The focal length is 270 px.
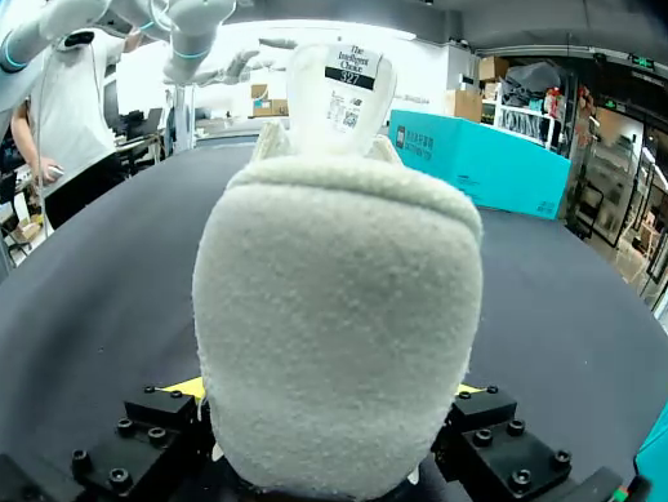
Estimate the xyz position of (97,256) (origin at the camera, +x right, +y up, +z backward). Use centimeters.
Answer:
(-26.1, 0.2, -21.6)

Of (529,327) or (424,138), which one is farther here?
(424,138)

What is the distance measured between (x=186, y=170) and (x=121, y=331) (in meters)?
0.483

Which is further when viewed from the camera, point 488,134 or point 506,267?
point 488,134

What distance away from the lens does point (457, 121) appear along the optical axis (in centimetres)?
35.1

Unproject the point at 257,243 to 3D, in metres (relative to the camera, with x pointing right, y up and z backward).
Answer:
(-0.014, 0.002, -0.050)

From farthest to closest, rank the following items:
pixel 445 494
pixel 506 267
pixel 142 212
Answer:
pixel 142 212 → pixel 506 267 → pixel 445 494

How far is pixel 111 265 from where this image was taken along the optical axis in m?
0.204

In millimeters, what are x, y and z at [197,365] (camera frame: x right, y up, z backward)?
(-76, -63, -128)

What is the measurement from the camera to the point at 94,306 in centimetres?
15.3

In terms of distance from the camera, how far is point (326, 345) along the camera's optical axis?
5.0cm

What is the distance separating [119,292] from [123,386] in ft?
0.326

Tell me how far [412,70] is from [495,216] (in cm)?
448.2

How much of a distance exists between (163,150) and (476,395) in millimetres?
2667

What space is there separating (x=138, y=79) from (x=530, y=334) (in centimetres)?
428.7

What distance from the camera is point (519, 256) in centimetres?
27.6

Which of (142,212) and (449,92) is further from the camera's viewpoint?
(449,92)

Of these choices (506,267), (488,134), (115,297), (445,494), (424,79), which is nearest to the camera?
(445,494)

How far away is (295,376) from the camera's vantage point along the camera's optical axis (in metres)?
0.050

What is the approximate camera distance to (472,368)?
0.140 meters

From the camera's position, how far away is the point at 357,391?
0.050 m

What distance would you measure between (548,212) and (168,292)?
639 millimetres

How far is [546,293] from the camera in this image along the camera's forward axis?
21.4 centimetres
